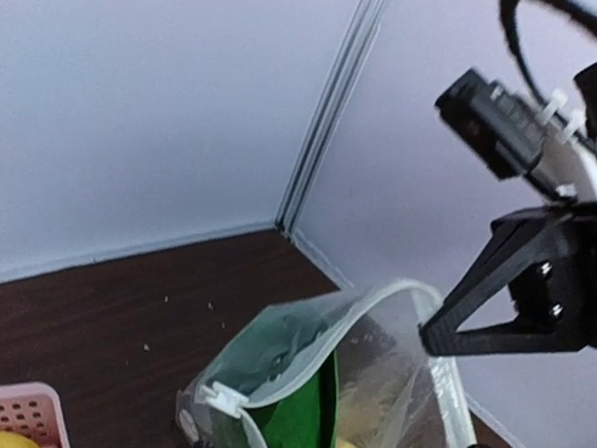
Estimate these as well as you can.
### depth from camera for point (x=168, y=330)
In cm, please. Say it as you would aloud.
Forty-six centimetres.

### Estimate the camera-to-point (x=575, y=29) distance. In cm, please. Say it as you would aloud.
Forty centimetres.

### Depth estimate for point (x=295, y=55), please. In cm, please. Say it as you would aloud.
Fifty-nine centimetres.

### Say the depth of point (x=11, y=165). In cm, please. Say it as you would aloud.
Forty centimetres.

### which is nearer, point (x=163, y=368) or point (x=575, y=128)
Point (x=575, y=128).

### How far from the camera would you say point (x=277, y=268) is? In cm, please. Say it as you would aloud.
Sixty-four centimetres.

